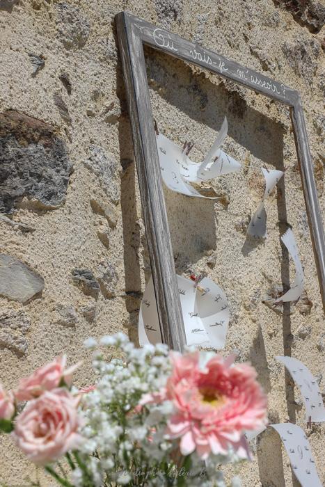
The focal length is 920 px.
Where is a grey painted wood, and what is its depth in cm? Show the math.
Location: (152, 186)
Opposite edges: (121, 14), (174, 348)
Span in the image = √((174 − 121)² + (348 − 14)²) = 338 px
True span ≈ 53.1 cm
Depth = focal length × true span / span in the image = 920 × 53.1 / 338 = 144.5 cm
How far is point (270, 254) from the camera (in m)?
1.78
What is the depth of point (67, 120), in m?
1.42
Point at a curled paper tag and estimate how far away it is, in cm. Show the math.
Location: (193, 312)
Opposite edges: (139, 315), (229, 313)
Span in the image = √((229 − 139)² + (315 − 313)²) = 90 px
True span ≈ 14.8 cm
Depth = focal length × true span / span in the image = 920 × 14.8 / 90 = 151.3 cm
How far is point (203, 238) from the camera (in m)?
1.61
